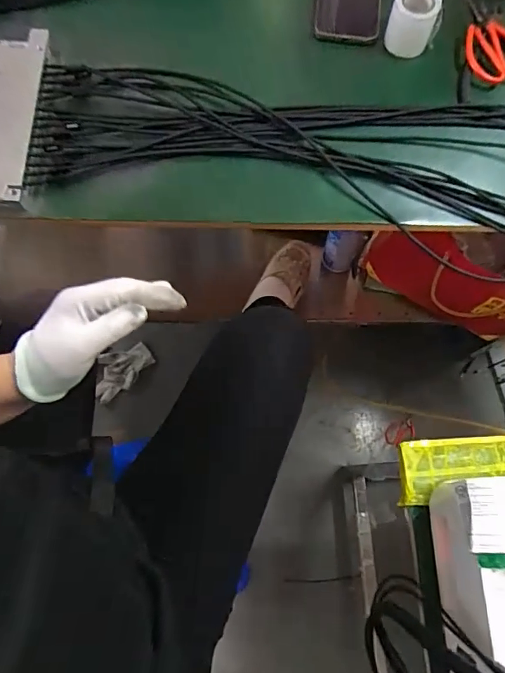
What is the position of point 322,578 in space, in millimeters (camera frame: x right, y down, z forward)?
(175, 601, 1115)

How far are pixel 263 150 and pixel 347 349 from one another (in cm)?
84.1

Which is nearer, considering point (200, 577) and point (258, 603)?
point (200, 577)

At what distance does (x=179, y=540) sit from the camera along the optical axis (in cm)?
47.9

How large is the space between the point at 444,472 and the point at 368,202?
0.364 meters

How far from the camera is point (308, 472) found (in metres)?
1.209

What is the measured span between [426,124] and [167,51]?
1.328 feet

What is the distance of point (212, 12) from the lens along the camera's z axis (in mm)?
641

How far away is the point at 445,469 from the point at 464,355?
2.267 ft

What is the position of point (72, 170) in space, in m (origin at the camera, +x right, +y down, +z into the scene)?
(-0.191, -0.177, 0.503)

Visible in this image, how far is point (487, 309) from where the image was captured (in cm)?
74.0

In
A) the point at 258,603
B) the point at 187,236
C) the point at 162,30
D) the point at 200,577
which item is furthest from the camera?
the point at 258,603

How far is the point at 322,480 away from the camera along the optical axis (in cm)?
119.5

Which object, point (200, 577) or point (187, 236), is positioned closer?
point (200, 577)

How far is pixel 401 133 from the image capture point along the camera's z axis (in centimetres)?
51.4

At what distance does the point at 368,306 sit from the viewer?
0.953 meters

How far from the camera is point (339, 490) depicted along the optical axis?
3.842ft

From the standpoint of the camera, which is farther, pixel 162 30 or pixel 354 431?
pixel 354 431

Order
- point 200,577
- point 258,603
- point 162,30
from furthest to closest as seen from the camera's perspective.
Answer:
point 258,603
point 162,30
point 200,577

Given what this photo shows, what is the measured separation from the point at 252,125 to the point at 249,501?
420mm

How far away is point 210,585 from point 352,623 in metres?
0.740

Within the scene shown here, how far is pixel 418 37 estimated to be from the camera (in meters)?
0.536

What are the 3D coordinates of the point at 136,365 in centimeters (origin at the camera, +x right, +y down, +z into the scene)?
(-31.8, 8.0, 127.0)
